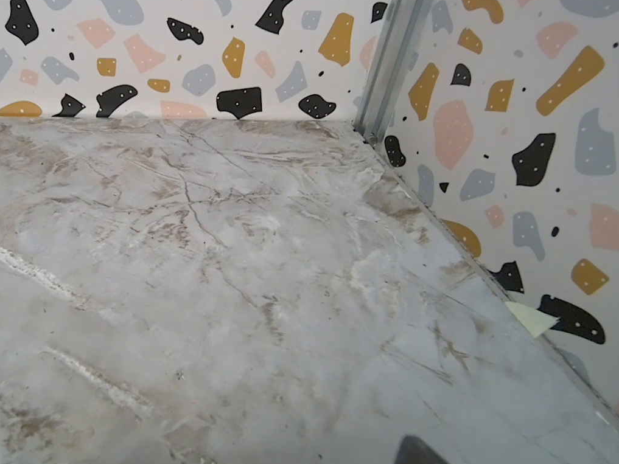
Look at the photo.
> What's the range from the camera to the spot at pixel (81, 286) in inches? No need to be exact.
around 9 inches
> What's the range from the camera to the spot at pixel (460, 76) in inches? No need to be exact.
around 18 inches
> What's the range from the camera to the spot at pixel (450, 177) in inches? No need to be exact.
around 19 inches
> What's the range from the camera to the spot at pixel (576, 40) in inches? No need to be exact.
around 14 inches
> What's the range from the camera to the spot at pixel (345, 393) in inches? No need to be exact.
around 9 inches
